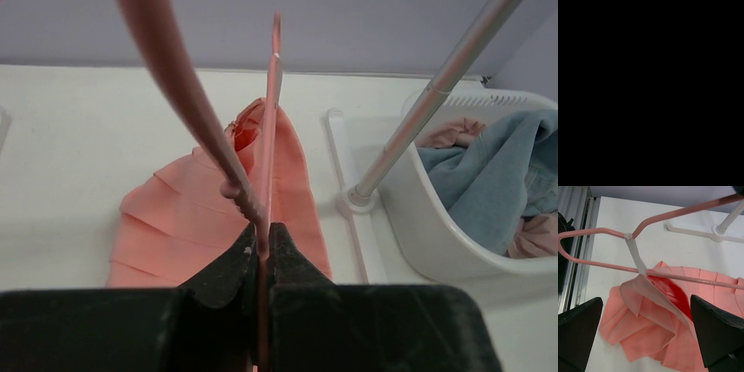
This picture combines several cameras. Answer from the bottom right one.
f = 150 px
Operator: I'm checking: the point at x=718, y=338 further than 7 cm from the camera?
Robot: Yes.
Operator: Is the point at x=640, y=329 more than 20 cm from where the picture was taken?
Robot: Yes.
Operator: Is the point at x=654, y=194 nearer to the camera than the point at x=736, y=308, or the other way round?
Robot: The point at x=736, y=308.
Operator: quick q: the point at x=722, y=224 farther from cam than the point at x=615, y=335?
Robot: Yes.
